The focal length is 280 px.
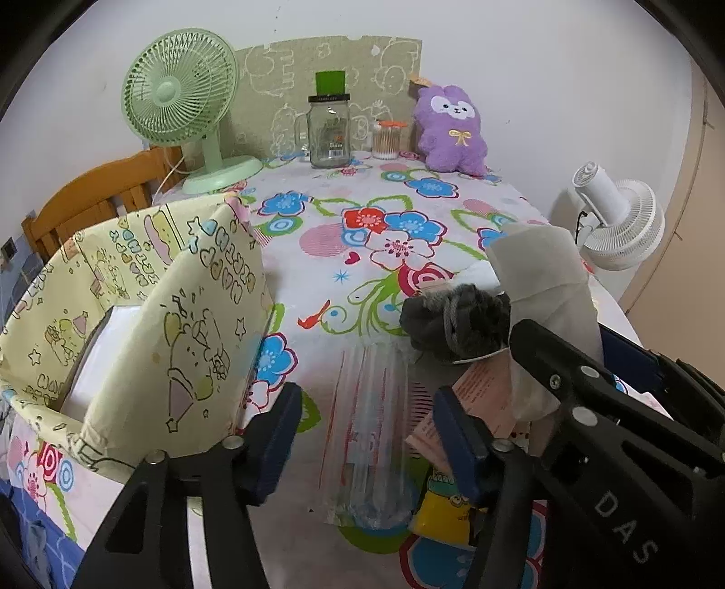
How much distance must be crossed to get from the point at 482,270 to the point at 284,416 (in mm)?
193

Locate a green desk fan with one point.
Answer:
[181,90]

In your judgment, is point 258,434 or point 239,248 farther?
point 239,248

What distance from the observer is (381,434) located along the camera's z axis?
5.75 inches

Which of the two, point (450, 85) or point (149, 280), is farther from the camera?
point (450, 85)

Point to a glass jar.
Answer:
[328,135]

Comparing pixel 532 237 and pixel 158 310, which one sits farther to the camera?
pixel 532 237

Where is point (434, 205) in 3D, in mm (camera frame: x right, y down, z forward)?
(92, -148, 341)

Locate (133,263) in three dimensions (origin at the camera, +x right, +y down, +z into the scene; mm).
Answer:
(-182, -42, 160)

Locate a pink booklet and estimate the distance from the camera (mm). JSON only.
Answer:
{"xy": [480, 398], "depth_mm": 128}

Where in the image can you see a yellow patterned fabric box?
[135,317]

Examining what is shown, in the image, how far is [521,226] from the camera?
109mm

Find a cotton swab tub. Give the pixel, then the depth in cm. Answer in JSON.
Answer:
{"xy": [384, 140], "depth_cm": 46.6}

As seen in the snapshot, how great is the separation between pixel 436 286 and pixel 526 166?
2.077ft

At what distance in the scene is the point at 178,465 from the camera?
0.061 m

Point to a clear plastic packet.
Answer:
(366,429)

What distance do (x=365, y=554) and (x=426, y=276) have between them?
0.212 m

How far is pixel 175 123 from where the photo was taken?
278 millimetres

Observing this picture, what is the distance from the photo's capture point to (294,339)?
0.628 feet

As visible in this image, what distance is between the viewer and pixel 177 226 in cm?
14.5

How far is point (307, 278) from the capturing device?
236 mm

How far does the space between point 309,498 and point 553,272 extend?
0.160m

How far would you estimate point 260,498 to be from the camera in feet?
0.197
